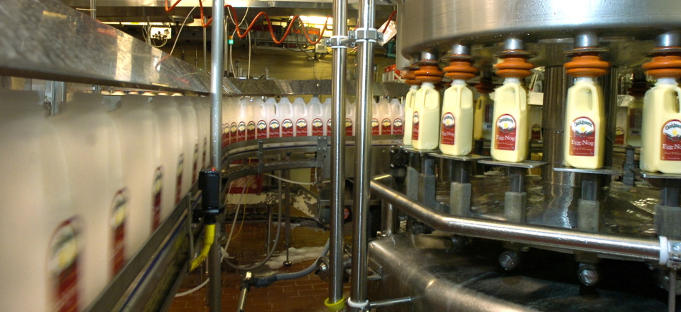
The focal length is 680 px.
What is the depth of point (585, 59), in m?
1.393
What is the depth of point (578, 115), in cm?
138.8
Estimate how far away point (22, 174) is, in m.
0.801
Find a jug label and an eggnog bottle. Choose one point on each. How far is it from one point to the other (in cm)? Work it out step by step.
Jug label: pixel (118, 231), depth ≈ 103.8 cm
Eggnog bottle: pixel (95, 189), depth ≈ 94.5 cm
Gap across the image ≈ 6.9 cm
Depth gap = 103.8 - 94.5 = 9.3 cm
Straight-line distance = √(gap across the image² + depth gap²) = √(6.9² + 9.3²) = 11.6 cm
